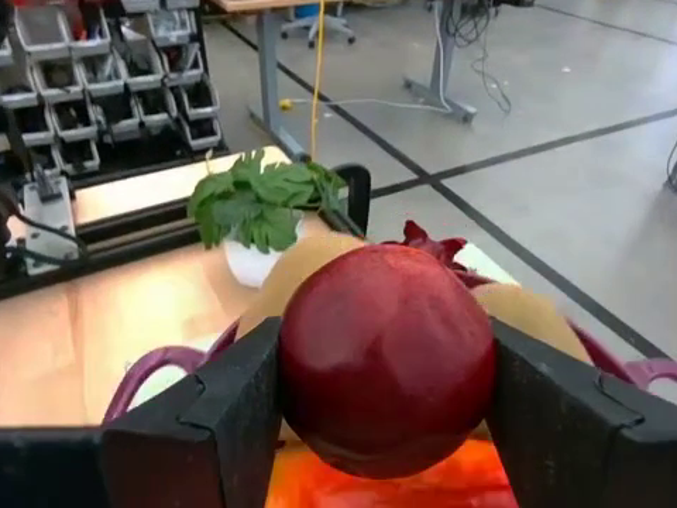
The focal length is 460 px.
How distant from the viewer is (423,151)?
2564mm

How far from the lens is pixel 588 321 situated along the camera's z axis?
5.281ft

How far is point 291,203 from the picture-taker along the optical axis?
1.380 ft

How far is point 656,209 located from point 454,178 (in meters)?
0.940

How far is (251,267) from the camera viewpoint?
444 millimetres

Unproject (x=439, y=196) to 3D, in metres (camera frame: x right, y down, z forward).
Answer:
(0.485, -0.275, 2.213)

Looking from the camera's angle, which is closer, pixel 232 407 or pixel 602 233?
pixel 232 407

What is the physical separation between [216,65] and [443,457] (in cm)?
368.8

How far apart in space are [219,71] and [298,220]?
322.3 cm

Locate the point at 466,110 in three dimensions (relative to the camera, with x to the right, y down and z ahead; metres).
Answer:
(0.797, -0.895, 2.870)

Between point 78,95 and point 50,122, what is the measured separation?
0.155m

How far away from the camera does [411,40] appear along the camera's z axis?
13.644 feet

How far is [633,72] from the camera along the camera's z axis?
3578 mm

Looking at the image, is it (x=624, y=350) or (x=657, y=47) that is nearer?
(x=624, y=350)

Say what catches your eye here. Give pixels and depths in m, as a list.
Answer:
- red-orange fruit (454, 480): 0.124 m
- dark red ball (387, 352): 0.081 m

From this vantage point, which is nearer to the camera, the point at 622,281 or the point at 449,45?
the point at 622,281

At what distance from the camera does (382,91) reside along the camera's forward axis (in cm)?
321.4

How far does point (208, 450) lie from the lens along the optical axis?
0.186 feet
